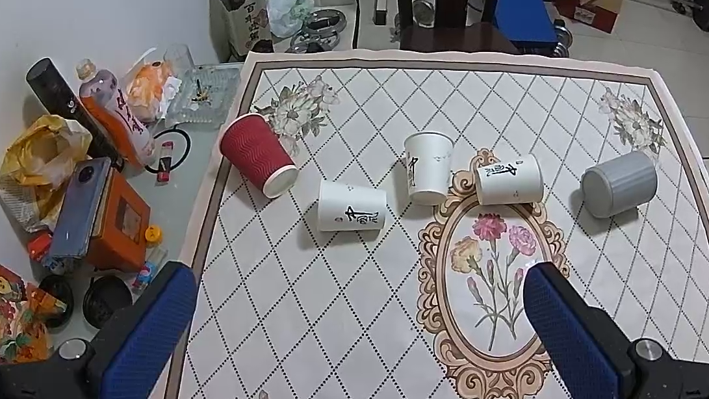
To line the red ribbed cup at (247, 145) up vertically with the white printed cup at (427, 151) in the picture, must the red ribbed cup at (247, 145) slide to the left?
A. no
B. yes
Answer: A
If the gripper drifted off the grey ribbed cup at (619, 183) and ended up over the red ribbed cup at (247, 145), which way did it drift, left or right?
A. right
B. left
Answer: B
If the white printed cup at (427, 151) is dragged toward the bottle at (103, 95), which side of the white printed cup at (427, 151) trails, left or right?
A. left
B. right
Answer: B
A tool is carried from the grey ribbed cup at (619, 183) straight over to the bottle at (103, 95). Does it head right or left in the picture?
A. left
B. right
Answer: A
